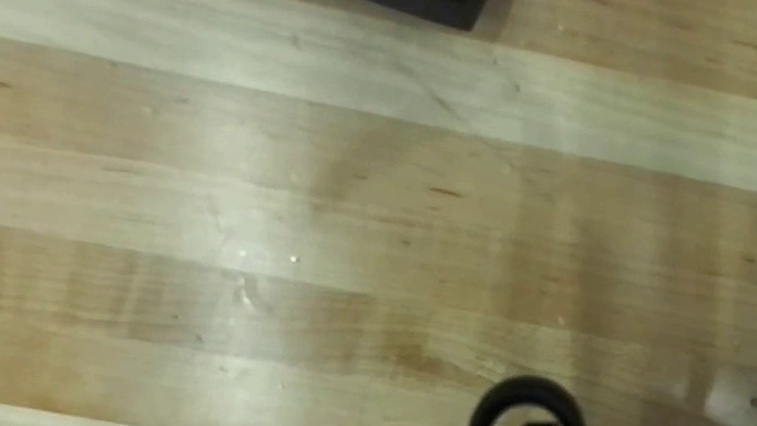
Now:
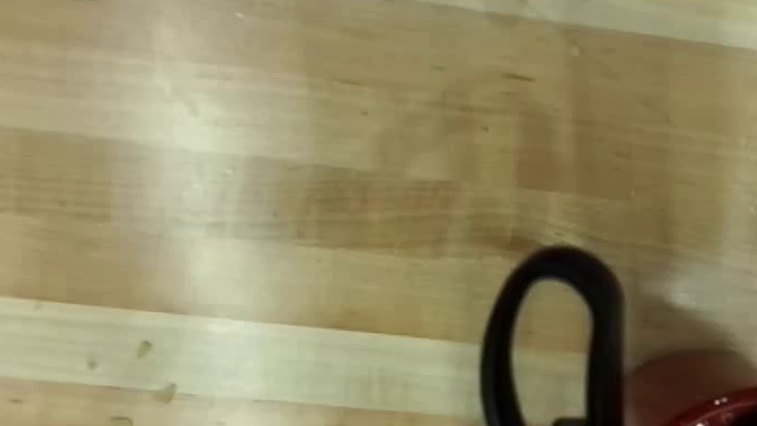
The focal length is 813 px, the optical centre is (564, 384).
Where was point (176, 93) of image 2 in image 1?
[82, 186]
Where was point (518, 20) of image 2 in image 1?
[448, 134]
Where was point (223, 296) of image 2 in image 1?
[112, 399]
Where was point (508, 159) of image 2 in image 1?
[429, 276]
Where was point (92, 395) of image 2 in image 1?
out of view
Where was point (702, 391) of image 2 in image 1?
moved
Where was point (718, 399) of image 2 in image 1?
moved
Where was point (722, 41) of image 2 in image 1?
[665, 169]
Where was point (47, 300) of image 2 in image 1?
out of view
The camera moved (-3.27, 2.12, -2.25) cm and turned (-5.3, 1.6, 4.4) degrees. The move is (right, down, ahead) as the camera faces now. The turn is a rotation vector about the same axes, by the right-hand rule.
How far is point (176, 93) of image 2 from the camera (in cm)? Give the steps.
In image 1: (82, 186)
Lens distortion: small
With the camera's turn undone = (82, 186) rotated by (5.3, -1.6, -4.4) degrees = (20, 141)
Disparity in x = 20 - 176 = -156 px
Pixels from centre = 20 - 564 = -544 px
Depth = (focal length × move right - pixels from centre × move ahead) / disparity = (813 × (-3.27) - (-544) × (-2.25)) / (-156) = (-2658.51 - 1224) / (-156) = -3882.51 / (-156) = 24.9 cm
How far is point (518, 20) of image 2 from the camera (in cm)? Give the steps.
In image 1: (448, 134)
Lens distortion: small
With the camera's turn undone = (448, 134) rotated by (5.3, -1.6, -4.4) degrees = (398, 59)
Disparity in x = 398 - 518 = -120 px
Pixels from centre = 398 - 564 = -166 px
Depth = (focal length × move right - pixels from centre × move ahead) / disparity = (813 × (-3.27) - (-166) × (-2.25)) / (-120) = (-2658.51 - 373.5) / (-120) = -3032.01 / (-120) = 25.3 cm
